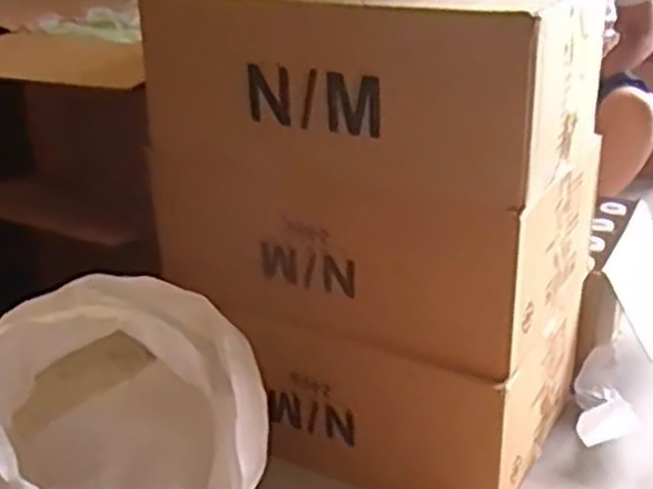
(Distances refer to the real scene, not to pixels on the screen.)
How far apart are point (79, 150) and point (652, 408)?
1169 mm

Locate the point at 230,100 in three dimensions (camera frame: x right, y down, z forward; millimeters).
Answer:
(-134, -203, 1232)

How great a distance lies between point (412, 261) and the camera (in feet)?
4.002

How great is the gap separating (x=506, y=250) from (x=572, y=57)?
288 millimetres

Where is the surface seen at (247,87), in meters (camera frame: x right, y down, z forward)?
(-0.109, -0.218, 1.211)

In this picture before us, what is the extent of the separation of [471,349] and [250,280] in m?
0.368

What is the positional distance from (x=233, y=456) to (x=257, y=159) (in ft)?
1.414

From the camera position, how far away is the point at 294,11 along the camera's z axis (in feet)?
3.663

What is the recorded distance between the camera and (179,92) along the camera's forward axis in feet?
4.172

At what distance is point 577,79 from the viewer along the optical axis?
121.2 centimetres

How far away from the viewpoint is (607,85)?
2.042 m

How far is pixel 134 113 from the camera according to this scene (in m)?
1.655

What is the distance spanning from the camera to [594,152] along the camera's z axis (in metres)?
1.376

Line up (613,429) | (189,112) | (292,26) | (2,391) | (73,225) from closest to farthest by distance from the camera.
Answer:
(2,391) → (292,26) → (189,112) → (613,429) → (73,225)

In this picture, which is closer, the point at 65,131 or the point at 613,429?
the point at 613,429

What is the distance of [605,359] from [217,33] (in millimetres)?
963

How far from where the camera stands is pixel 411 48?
108.3 centimetres

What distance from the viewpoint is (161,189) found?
139.6 cm

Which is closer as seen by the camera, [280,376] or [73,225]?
[280,376]

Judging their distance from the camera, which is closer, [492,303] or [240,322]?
[492,303]

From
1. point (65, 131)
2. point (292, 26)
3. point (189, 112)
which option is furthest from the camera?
point (65, 131)

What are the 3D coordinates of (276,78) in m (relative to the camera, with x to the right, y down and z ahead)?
(-0.068, -0.227, 1.188)

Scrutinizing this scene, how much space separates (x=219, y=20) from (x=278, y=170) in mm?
224
